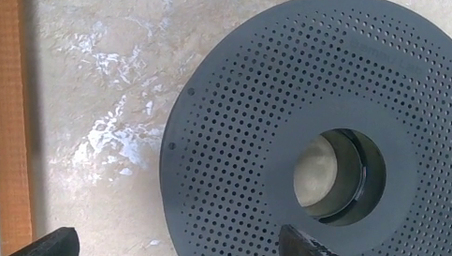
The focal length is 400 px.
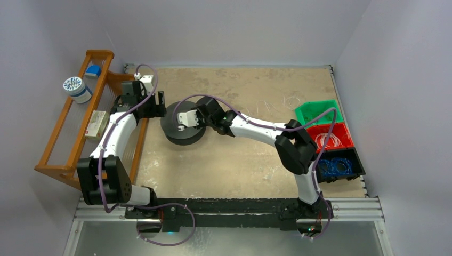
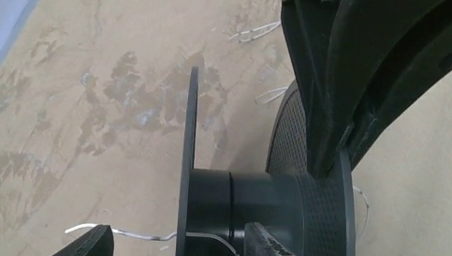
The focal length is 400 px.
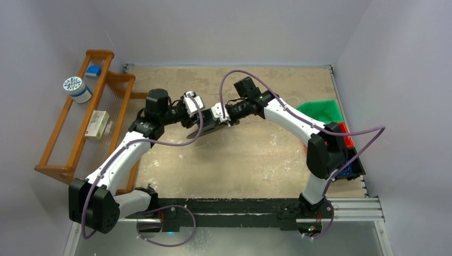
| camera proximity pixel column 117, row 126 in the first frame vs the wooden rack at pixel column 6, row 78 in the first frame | the wooden rack at pixel column 6, row 78 in the first frame |
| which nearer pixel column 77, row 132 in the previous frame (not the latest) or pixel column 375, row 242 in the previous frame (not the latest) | pixel column 375, row 242 in the previous frame (not the latest) |
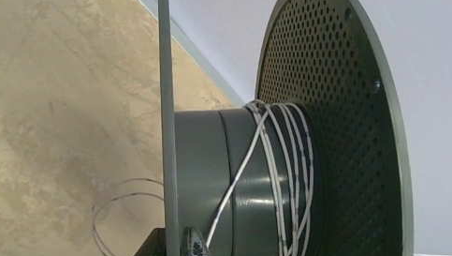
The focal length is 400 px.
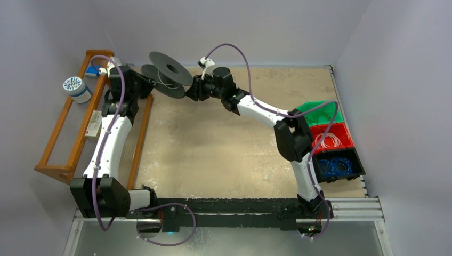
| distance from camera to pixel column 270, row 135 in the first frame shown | 21.9 centimetres |
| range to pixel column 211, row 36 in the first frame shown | 28.1 centimetres |
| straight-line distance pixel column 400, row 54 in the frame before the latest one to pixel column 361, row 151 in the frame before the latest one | 42.7 centimetres |
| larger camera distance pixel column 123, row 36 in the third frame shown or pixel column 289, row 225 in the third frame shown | pixel column 123, row 36 in the third frame shown |
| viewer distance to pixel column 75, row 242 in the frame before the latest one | 39.5 centimetres |
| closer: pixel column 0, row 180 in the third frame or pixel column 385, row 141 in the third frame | pixel column 385, row 141 in the third frame |
